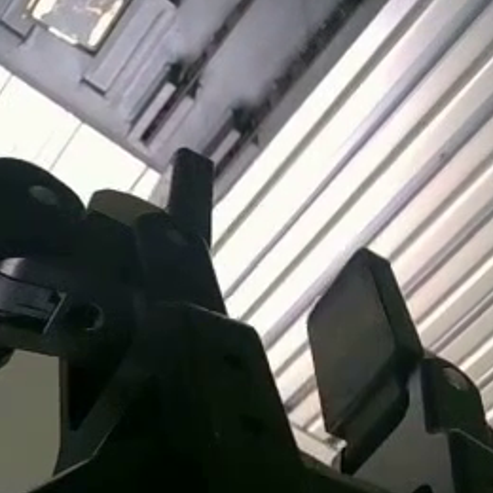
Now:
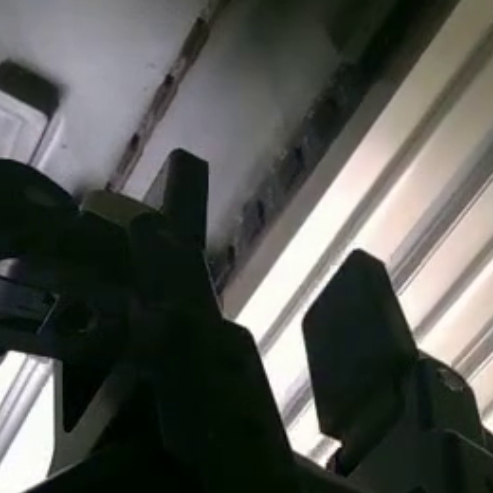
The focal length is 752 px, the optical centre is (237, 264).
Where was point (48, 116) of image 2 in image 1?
[175, 8]
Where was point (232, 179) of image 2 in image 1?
[273, 60]
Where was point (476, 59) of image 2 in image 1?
[420, 6]
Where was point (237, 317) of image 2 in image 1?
[262, 153]
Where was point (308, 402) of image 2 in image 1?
[298, 219]
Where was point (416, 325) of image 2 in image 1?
[370, 171]
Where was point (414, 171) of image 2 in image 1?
[378, 70]
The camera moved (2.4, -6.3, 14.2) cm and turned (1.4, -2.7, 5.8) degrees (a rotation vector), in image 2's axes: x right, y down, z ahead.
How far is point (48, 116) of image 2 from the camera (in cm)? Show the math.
Match in image 1: (175, 8)
Lens distortion: small
Without the rotation = (175, 8) rotated by (-1.4, 2.7, -5.8) degrees = (187, 35)
Shift in x = 187 - 48 = 139 px
Pixels from centre = 187 - 237 = -50 px
Depth = (focal length · move right - pixels from centre · move ahead) / shift = (752 · 2.4 - (-50) · 14.2) / 139 = (1804.8 - (-710)) / 139 = 2514.8 / 139 = 18.1 cm
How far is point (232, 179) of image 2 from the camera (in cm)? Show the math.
Match in image 1: (273, 60)
Lens distortion: small
Without the rotation = (273, 60) rotated by (-1.4, 2.7, -5.8) degrees = (288, 75)
Shift in y = 75 - 179 = -104 px
Pixels from centre = 75 - 264 = -189 px
Depth = (focal length · move down - pixels from centre · move ahead) / shift = (752 · (-6.3) - (-189) · 14.2) / (-104) = (-4737.6 - (-2683.8)) / (-104) = -2053.8 / (-104) = 19.7 cm
